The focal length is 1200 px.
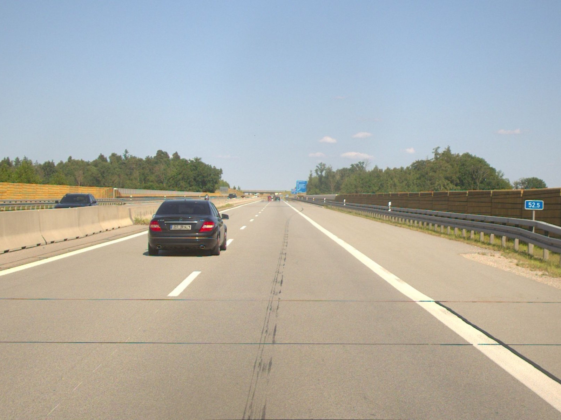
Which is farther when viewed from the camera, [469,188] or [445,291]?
[469,188]

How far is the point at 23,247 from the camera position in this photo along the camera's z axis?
30.5 metres

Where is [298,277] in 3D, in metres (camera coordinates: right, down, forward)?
(0.33, 1.20, 21.39)

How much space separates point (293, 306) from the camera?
1591 centimetres

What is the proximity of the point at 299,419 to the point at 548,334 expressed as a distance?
5824mm

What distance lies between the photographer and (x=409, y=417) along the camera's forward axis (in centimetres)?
815

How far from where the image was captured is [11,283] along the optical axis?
19.6 m

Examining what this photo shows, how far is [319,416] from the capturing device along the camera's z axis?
321 inches

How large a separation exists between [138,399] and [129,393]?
342 mm

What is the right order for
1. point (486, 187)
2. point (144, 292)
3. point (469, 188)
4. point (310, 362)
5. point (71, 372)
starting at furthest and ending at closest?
point (469, 188) > point (486, 187) > point (144, 292) > point (310, 362) > point (71, 372)

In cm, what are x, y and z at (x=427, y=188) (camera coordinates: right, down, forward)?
(900, -129, 7347)

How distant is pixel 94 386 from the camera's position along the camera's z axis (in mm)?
9392

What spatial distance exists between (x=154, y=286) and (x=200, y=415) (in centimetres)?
1083

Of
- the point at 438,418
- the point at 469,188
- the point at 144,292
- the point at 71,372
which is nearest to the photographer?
the point at 438,418

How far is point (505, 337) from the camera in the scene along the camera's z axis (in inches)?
501

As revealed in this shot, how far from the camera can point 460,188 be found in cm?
5906

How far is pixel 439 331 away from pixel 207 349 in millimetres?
3010

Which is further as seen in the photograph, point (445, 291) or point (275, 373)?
point (445, 291)

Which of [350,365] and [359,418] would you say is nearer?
[359,418]

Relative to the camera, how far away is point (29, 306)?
51.8 ft

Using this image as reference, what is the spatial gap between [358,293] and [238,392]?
9147mm

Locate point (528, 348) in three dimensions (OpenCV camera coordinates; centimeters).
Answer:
(245, 136, 1183)

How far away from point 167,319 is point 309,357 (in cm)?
362
